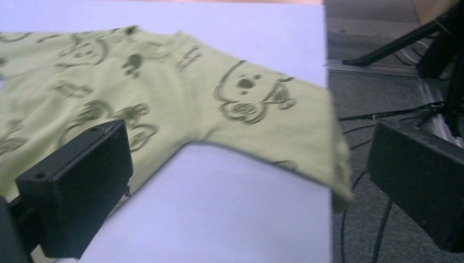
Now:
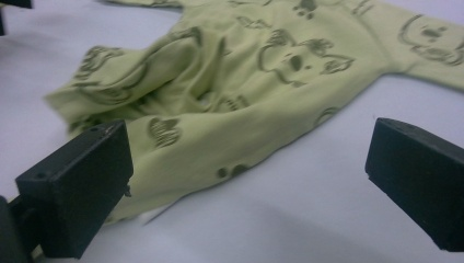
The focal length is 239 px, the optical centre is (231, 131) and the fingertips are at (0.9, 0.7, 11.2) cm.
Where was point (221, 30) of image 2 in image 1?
[31, 108]
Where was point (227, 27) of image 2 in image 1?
[37, 105]
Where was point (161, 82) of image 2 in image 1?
out of view
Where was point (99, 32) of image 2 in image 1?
out of view
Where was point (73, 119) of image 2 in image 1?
out of view
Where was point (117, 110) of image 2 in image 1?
out of view
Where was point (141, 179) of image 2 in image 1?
out of view
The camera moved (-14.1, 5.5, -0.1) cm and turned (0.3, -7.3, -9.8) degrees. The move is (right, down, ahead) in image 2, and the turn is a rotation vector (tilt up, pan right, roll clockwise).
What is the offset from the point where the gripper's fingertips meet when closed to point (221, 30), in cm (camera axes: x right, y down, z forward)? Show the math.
Same point in image 1: (31, 108)
Lens distortion: small
With the camera's turn undone = (31, 108) rotated by (-0.3, 7.3, 9.8) degrees = (84, 83)
Disparity in x = 84 - 221 = -137 px
Pixels from centre = 84 - 231 = -147 px
Depth = (focal length * move right - pixels from centre * move ahead) / disparity = (239 * (-14.1) - (-147) * (-0.1)) / (-137) = (-3369.9 - 14.7) / (-137) = -3384.6 / (-137) = 24.7 cm
Right of the camera = (x - centre x) * depth / focal length = (221 - 231) * 24.7 / 239 = -1.0 cm
Down from the camera = (y - centre y) * depth / focal length = (30 - 131) * 24.7 / 239 = -10.4 cm
Offset = (right, down, depth) - fingertips = (-1.0, -10.4, 24.7) - (0.9, 0.7, 11.2) = (-1.9, -11.1, 13.5) cm
Would the fingertips close on that exact spot? no
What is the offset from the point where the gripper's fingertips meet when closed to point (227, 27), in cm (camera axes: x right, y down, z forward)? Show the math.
Same point in image 1: (37, 105)
Lens distortion: small
With the camera's turn undone = (37, 105) rotated by (-0.3, 7.3, 9.8) degrees = (89, 81)
Disparity in x = 89 - 227 = -138 px
Pixels from centre = 89 - 231 = -142 px
Depth = (focal length * move right - pixels from centre * move ahead) / disparity = (239 * (-14.1) - (-142) * (-0.1)) / (-138) = (-3369.9 - 14.2) / (-138) = -3384.1 / (-138) = 24.5 cm
Right of the camera = (x - centre x) * depth / focal length = (227 - 231) * 24.5 / 239 = -0.4 cm
Down from the camera = (y - centre y) * depth / focal length = (27 - 131) * 24.5 / 239 = -10.7 cm
Offset = (right, down, depth) - fingertips = (-0.4, -10.7, 24.5) - (0.9, 0.7, 11.2) = (-1.3, -11.4, 13.3) cm
Would the fingertips close on that exact spot? no
